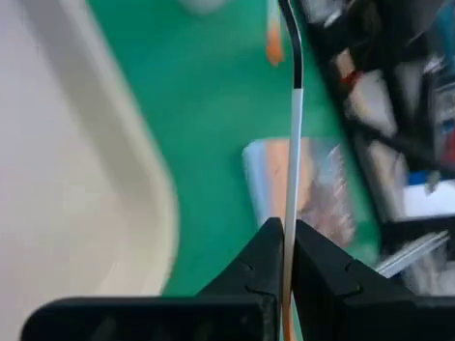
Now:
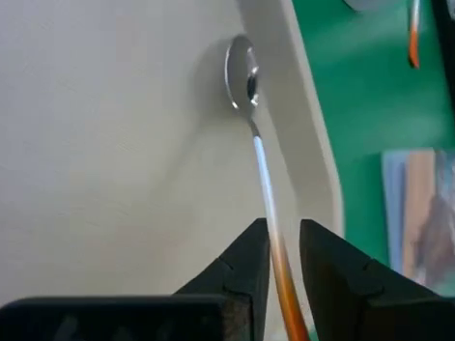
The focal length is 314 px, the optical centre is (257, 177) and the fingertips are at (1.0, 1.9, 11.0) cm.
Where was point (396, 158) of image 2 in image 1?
[261, 148]
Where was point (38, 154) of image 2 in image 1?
out of view
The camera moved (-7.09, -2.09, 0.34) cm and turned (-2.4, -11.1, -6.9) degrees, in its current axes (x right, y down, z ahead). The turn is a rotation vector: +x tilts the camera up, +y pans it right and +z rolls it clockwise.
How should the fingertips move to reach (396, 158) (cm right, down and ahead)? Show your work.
Match in image 1: (261, 148)
Lens distortion: small
Corrected for the turn = (261, 148) rotated by (2.4, 11.1, 6.9) degrees = (327, 138)
Shift in x = 327 - 396 = -69 px
Pixels from centre = 327 - 257 = 70 px
Depth = (focal length · move right - pixels from centre · move ahead) / shift = (314 · (-7.09) - 70 · 0.34) / (-69) = (-2226.26 - 23.8) / (-69) = -2250.06 / (-69) = 32.6 cm
Right of the camera = (x - centre x) · depth / focal length = (396 - 257) · 32.6 / 314 = 14.4 cm
Down from the camera = (y - centre y) · depth / focal length = (158 - 177) · 32.6 / 314 = -2.0 cm
From the fingertips = (right, down, depth) - fingertips = (14.4, -2.0, 32.6) - (1.0, 1.9, 11.0) = (13.4, -3.9, 21.6) cm
Is that point where the fingertips would close? no
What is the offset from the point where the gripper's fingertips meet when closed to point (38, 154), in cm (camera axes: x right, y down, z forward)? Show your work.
Match in image 1: out of view, so can't triangulate
Depth ≈ 10.6 cm
Right of the camera = (x - centre x) · depth / focal length = (38 - 257) · 10.6 / 314 = -7.4 cm
Down from the camera = (y - centre y) · depth / focal length = (154 - 177) · 10.6 / 314 = -0.8 cm
From the fingertips = (right, down, depth) - fingertips = (-7.4, -0.8, 10.6) - (1.0, 1.9, 11.0) = (-8.4, -2.7, -0.4) cm
Is that point where the fingertips would close? no
